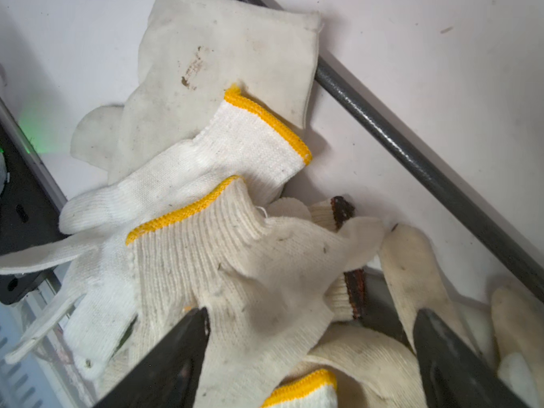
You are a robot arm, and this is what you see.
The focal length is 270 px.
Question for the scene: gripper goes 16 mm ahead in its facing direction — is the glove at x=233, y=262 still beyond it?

yes

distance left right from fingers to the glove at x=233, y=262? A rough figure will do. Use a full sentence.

The lateral move that lines the hand up with the glove at x=233, y=262 is 39 mm left.

